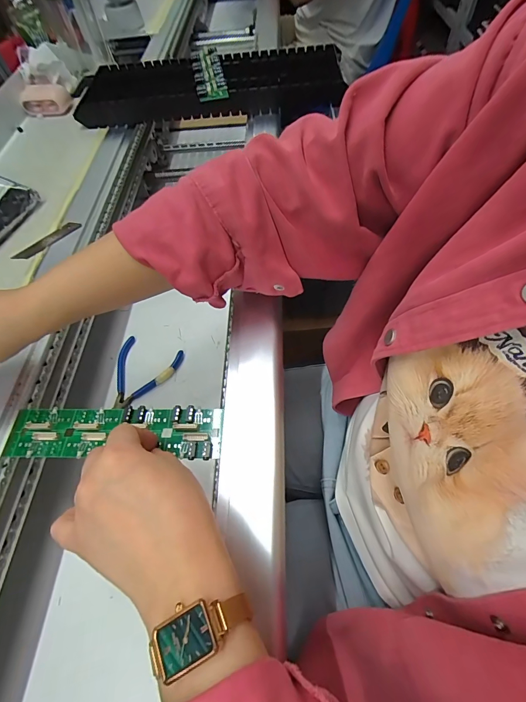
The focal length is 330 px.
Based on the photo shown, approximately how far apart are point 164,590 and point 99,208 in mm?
430

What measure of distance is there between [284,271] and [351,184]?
0.080 m

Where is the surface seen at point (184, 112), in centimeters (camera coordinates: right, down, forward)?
(-11.9, -36.4, 50.3)

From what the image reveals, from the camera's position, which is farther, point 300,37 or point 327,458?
point 300,37

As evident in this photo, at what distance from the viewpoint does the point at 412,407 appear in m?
0.231

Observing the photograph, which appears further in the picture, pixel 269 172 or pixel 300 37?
pixel 300 37

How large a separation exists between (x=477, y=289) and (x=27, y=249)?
0.448 meters

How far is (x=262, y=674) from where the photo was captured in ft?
0.438

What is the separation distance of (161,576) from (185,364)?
0.292 metres

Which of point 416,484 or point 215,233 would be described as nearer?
point 416,484

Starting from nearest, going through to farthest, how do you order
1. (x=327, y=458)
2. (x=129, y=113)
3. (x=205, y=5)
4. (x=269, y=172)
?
(x=269, y=172), (x=327, y=458), (x=129, y=113), (x=205, y=5)

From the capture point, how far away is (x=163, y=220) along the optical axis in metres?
0.240

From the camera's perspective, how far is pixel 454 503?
18.1cm

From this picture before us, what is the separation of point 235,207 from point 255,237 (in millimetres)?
25

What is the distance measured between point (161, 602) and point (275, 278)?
0.220 meters

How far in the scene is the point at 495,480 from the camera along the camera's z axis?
0.519 ft

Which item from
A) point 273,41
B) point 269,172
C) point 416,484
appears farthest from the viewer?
point 273,41

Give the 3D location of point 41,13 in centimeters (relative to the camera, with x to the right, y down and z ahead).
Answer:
(-45.0, -68.5, 66.9)

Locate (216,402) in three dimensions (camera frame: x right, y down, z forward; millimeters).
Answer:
(-58, 64, 409)

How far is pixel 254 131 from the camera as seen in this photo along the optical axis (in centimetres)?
51.1

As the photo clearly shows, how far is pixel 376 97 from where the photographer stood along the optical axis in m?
0.211

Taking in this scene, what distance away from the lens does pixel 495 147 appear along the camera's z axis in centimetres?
17.8

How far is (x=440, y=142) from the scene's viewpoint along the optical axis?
0.196 metres
